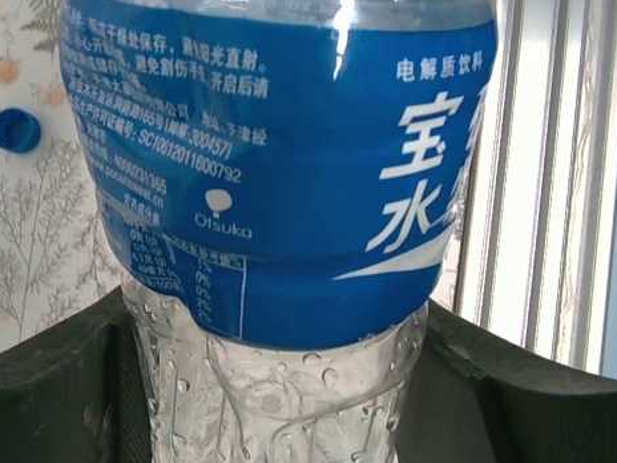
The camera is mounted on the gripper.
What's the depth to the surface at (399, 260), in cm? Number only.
7.2

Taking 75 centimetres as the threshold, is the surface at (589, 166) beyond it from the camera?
no

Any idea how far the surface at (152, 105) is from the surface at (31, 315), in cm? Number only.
33.7

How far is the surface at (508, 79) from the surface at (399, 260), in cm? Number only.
32.4

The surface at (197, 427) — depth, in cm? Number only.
9.8

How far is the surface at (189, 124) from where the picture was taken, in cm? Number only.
6.0

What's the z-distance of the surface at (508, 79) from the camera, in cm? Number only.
35.4

